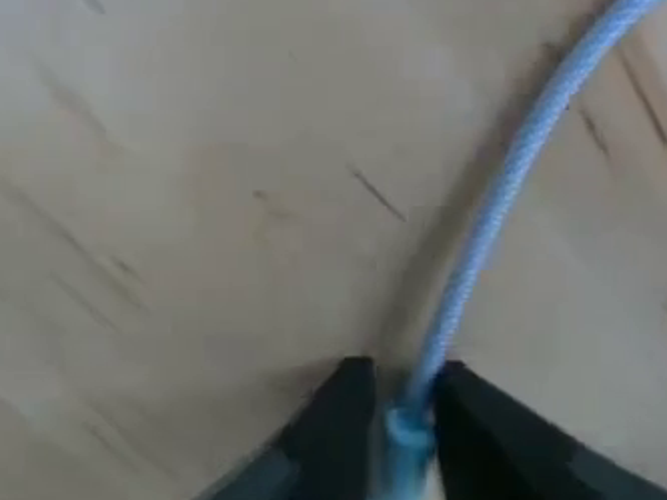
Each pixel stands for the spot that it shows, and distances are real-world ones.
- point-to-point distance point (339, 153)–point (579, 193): 3.6 centimeters.
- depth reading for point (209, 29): 8.6 centimeters.
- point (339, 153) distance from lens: 9.3 centimeters.
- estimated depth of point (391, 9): 8.7 centimeters.
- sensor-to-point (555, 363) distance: 10.6 centimeters.
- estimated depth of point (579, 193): 9.6 centimeters.
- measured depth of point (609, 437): 11.2 centimeters.
